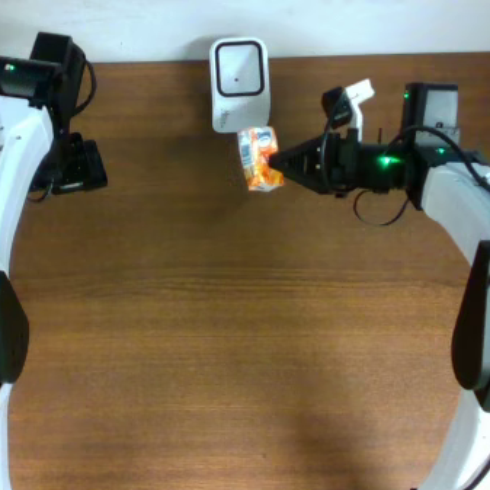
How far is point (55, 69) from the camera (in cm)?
63.0
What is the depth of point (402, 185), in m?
0.734
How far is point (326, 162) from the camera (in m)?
0.813
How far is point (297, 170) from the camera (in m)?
0.821
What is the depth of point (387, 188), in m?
0.807
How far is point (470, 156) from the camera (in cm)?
71.1
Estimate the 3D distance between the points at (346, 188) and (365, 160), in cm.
3.9
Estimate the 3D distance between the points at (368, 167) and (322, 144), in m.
0.063
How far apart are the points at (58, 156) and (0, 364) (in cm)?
27.4
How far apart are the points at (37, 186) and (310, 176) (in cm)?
33.0
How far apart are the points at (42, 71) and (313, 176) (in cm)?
35.3
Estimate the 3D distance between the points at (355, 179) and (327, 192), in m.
0.065
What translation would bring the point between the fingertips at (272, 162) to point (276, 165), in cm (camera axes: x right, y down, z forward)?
0.5, 0.4, -0.5
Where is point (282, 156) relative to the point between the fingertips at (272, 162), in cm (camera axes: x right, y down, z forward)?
1.2, -0.6, -0.6
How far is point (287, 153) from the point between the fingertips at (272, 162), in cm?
2.1
